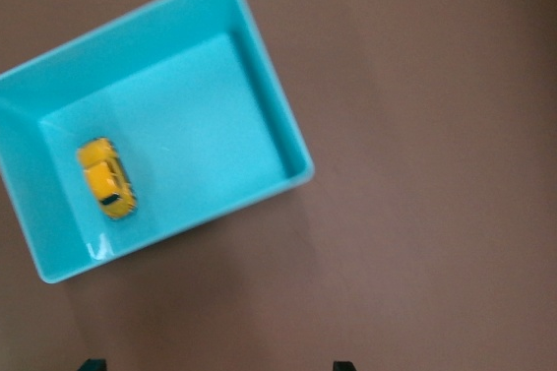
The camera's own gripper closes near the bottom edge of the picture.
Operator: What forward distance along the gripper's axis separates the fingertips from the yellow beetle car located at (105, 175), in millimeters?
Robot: 321mm
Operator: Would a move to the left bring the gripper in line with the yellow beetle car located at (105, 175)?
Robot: Yes
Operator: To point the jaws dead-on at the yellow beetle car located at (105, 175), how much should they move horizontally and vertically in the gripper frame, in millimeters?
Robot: Left: 165mm / up: 96mm
